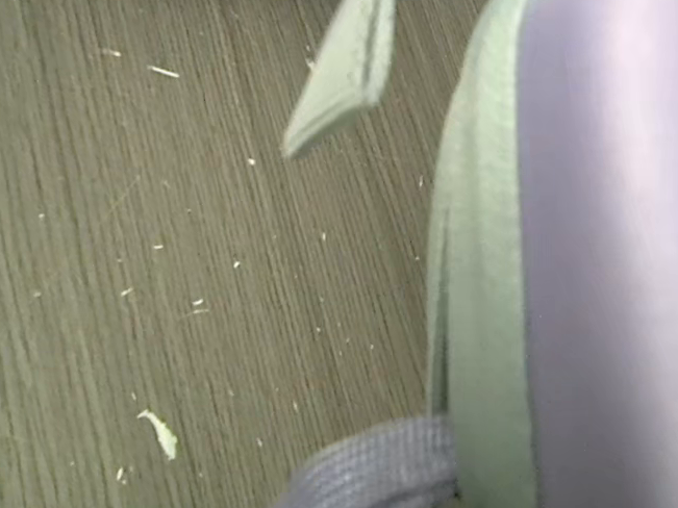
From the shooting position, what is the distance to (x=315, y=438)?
247 millimetres

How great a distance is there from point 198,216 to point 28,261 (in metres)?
0.050

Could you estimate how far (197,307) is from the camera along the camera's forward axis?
24.2cm

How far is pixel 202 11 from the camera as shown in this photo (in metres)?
0.264

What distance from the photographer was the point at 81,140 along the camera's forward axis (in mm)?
241

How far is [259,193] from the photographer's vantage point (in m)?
0.257

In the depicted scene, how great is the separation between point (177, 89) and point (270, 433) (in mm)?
114

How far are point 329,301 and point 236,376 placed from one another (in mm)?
39

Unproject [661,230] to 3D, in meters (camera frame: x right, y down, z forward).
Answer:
(0.028, -0.002, 0.058)

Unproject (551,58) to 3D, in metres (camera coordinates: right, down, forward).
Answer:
(0.020, -0.017, 0.063)

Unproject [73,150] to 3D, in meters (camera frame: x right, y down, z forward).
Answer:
(-0.083, -0.033, 0.239)

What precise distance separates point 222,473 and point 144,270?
6.3 cm

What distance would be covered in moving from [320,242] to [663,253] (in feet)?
0.678

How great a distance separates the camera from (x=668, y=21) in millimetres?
60

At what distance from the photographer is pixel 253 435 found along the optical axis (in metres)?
0.240

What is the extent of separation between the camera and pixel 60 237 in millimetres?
233

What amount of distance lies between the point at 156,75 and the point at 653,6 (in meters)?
0.217

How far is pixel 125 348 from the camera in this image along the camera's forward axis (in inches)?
9.17
